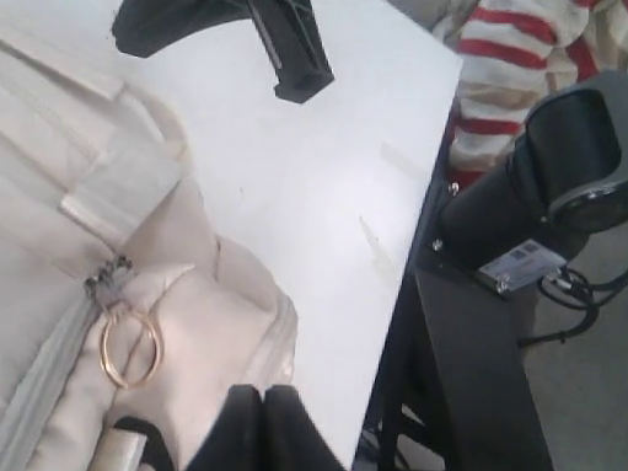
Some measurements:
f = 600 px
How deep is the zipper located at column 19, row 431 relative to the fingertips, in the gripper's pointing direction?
6.8 centimeters.
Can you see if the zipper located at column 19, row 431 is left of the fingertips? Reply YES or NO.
YES.
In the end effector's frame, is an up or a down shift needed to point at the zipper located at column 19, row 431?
Down.
